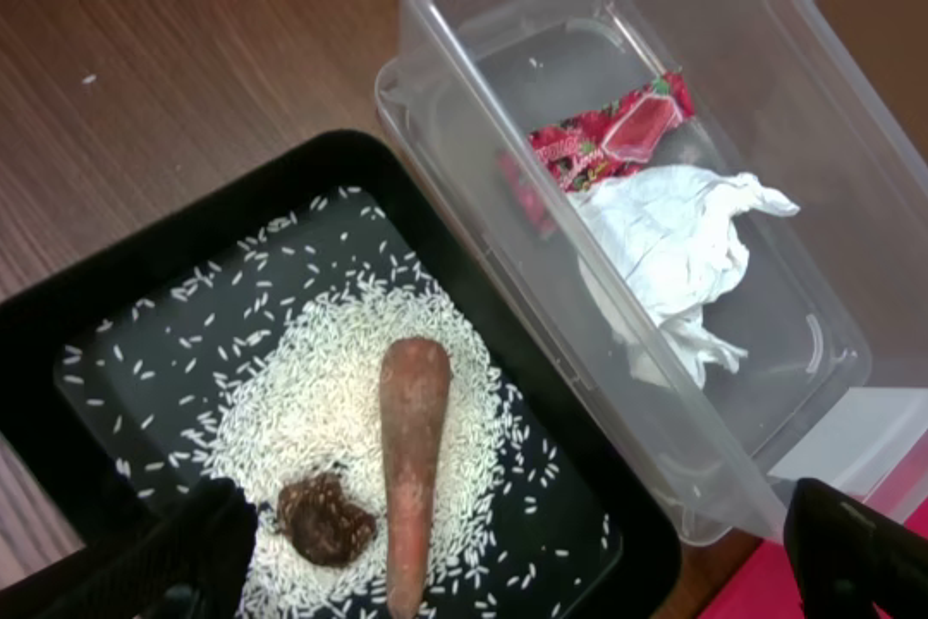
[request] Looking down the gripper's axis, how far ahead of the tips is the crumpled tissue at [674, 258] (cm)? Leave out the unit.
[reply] 22.4
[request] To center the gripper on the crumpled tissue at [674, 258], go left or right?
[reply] right
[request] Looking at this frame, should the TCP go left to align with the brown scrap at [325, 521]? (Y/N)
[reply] Y
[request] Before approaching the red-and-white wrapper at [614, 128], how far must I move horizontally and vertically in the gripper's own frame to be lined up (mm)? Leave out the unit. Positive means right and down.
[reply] 56, -24
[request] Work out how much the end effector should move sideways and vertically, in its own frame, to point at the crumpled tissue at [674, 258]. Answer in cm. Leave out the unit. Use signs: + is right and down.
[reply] 8.7, 3.9
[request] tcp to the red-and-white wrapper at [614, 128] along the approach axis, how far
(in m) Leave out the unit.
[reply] 0.275
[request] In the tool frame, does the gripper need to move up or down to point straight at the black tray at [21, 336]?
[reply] down
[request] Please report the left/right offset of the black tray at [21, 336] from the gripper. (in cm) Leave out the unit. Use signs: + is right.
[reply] -20.2
